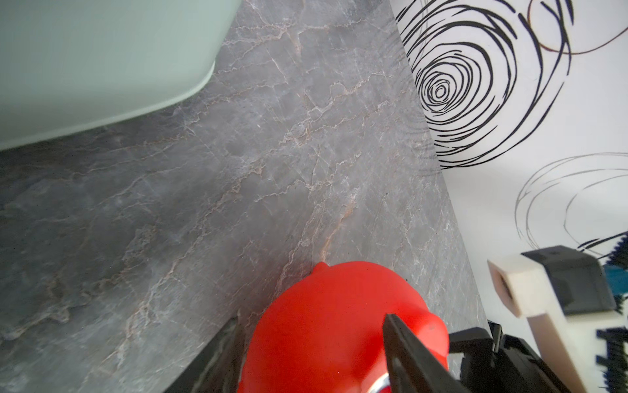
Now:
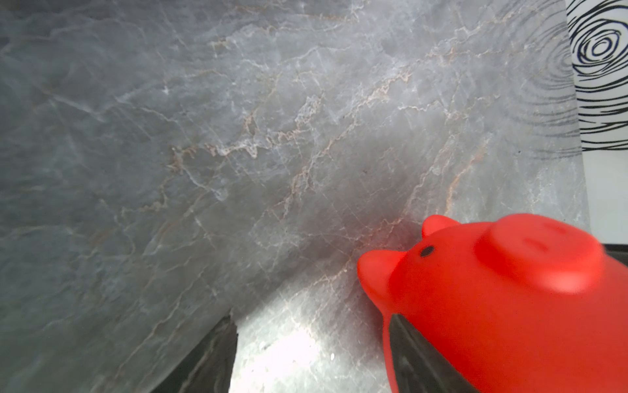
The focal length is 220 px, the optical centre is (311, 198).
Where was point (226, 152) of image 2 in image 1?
[18, 333]
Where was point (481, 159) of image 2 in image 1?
[351, 214]
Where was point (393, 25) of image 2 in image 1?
[238, 126]
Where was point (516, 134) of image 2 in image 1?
[382, 180]
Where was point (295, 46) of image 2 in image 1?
[113, 184]
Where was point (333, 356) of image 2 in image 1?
out of view
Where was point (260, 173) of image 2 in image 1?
[76, 335]
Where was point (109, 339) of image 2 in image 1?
out of view
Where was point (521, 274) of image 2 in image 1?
moved
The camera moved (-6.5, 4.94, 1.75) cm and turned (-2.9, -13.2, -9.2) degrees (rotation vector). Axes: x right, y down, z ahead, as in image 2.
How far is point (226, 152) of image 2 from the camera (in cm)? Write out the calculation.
In image 1: (18, 333)
Lens distortion: small, but non-square pixels can throw off triangulation
Depth by eye ≈ 10.4 cm
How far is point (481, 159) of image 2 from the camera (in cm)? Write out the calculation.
In image 1: (351, 214)
Lens distortion: small
With the camera's turn undone = (351, 214) rotated by (2.9, 13.2, 9.2) degrees = (404, 214)
Disparity in x = 404 − 481 = -77 px
Pixels from centre = 404 − 311 = 93 px
Depth = (focal length × move right − pixels from centre × move ahead) ÷ disparity = (220 × (-6.5) − 93 × 1.75) ÷ (-77) = (-1430 − 162.75) ÷ (-77) = -1592.75 ÷ (-77) = 20.7 cm
